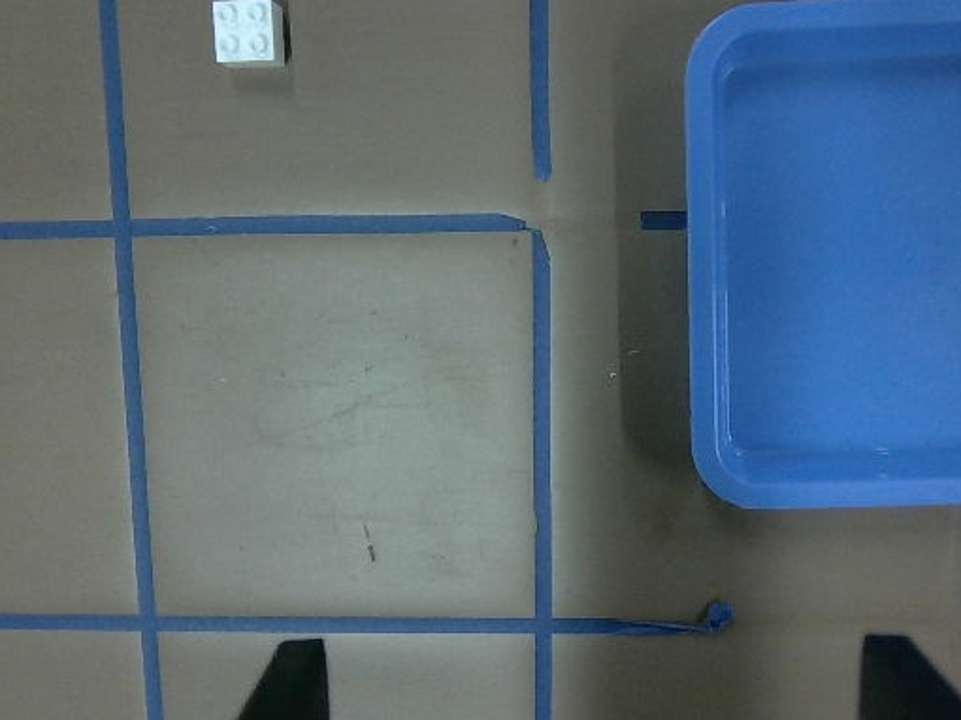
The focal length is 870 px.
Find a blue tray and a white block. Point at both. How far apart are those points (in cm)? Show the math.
Blue tray: at (909, 161), depth ≈ 48.0 cm
White block: at (247, 27), depth ≈ 47.0 cm
Offset across the image ≈ 36.7 cm
Depth offset = 48.0 - 47.0 = 1.0 cm
Distance = sqrt(offset across the image^2 + depth offset^2) = sqrt(36.7^2 + 1.0^2) = 36.7 cm
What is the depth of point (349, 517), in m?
0.518
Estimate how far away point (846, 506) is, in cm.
47.9
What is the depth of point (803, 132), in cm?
48.1
